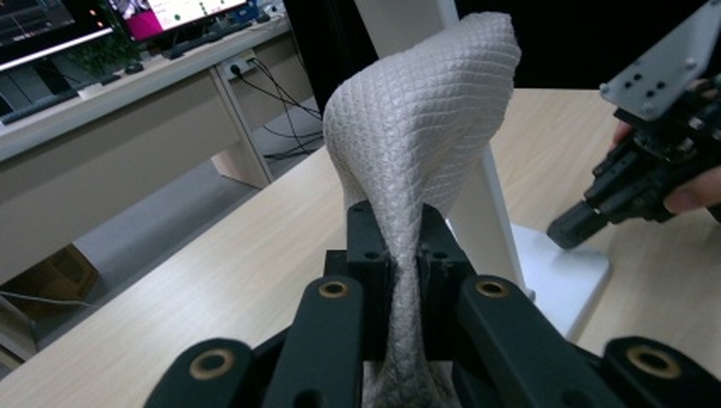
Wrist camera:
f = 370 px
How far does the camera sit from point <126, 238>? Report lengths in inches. 80.6in
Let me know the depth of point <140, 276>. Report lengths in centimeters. 171.5cm
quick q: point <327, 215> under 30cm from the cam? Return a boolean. false
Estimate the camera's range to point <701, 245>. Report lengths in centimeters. 30.9cm
